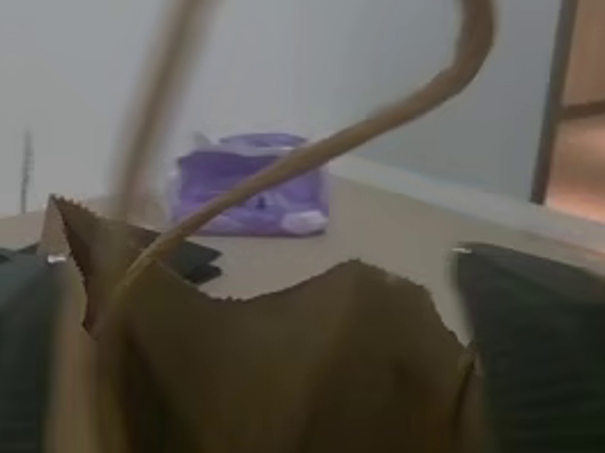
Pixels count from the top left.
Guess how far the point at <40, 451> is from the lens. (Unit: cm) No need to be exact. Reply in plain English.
The camera sees the point at <40, 451> at a depth of 8 cm.
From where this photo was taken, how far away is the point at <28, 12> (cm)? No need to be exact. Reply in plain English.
The range from the camera to the point at <28, 12> is 67 cm.
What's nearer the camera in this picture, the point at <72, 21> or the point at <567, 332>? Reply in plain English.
Checking the point at <72, 21> against the point at <567, 332>, the one with less depth is the point at <567, 332>.
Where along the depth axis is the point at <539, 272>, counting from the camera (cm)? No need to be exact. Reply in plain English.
Judging by eye, the point at <539, 272> is 10 cm from the camera.
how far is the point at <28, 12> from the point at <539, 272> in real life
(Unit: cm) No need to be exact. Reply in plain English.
In the real scene, the point at <539, 272> and the point at <28, 12> are separated by 65 cm, point to point.
